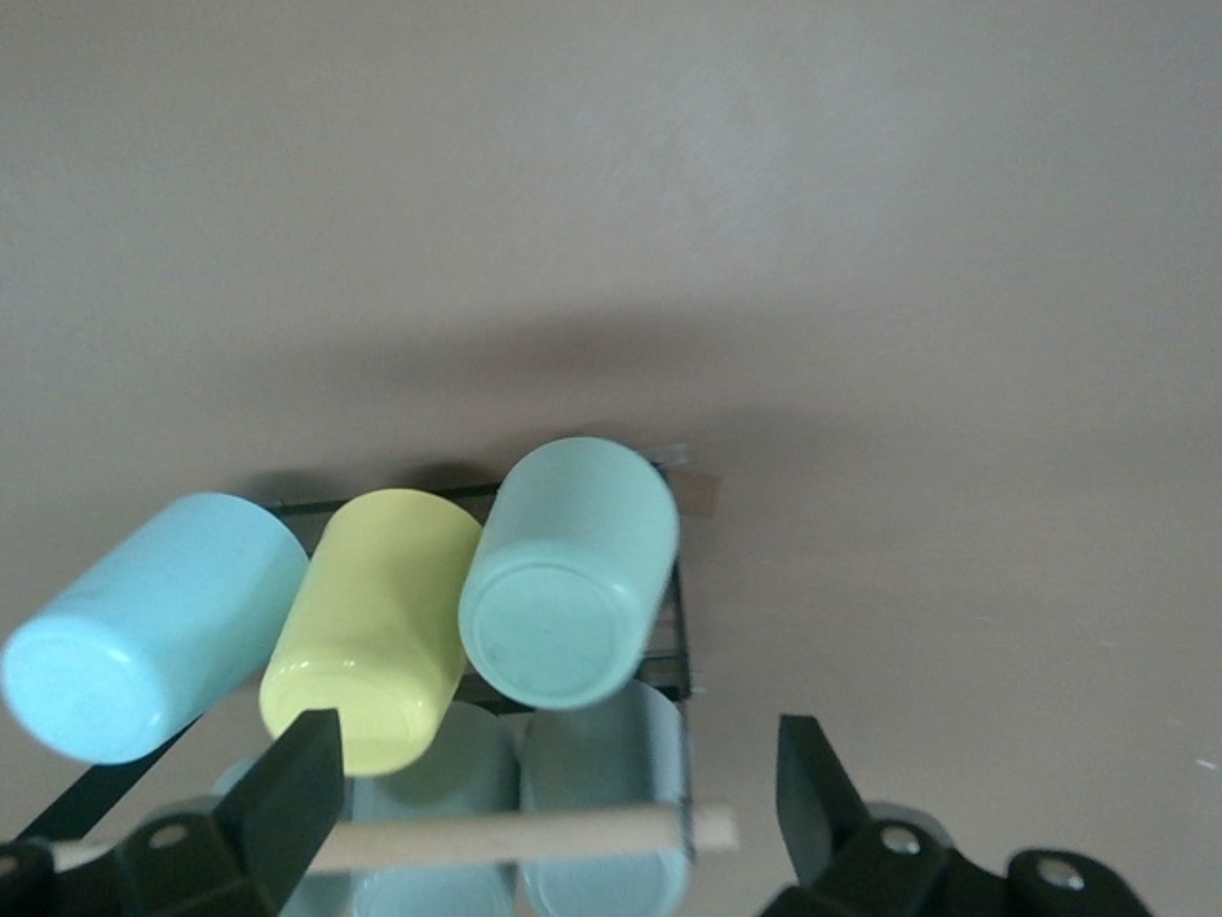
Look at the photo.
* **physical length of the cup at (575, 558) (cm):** 9.4
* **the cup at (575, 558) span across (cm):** 5.9
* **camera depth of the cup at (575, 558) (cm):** 21.6
